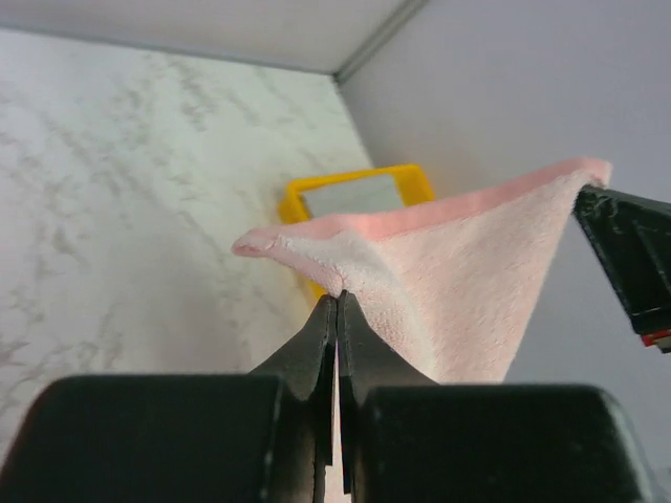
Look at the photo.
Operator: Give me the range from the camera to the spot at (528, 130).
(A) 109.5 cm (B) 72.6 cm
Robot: (B) 72.6 cm
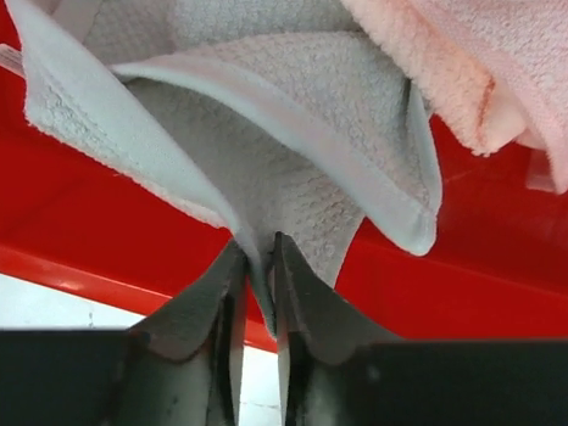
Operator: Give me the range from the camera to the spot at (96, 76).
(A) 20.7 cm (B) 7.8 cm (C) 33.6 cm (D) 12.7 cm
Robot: (D) 12.7 cm
